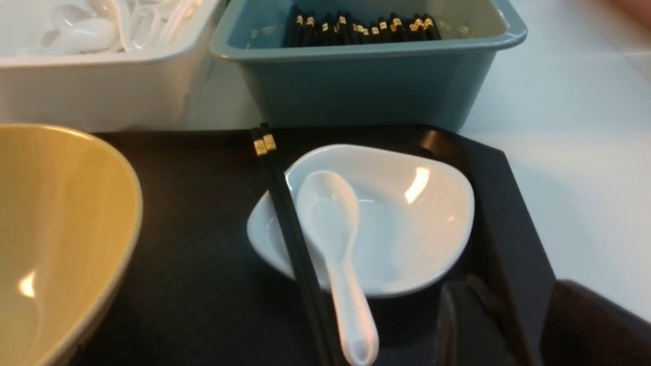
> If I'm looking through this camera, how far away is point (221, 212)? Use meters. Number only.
0.34
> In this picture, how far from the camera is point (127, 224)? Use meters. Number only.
0.24
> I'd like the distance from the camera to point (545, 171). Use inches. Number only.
14
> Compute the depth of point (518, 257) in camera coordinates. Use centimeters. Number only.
26
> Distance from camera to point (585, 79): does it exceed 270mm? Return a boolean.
true
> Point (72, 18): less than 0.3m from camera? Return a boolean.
false
